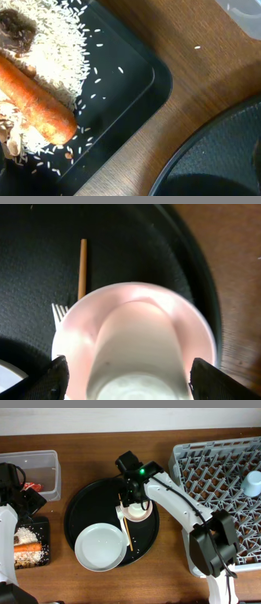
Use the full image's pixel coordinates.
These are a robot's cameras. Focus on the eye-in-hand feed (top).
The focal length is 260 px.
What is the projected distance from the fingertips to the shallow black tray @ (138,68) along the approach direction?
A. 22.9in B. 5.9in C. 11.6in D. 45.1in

B

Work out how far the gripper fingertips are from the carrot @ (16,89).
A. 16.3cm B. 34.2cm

A

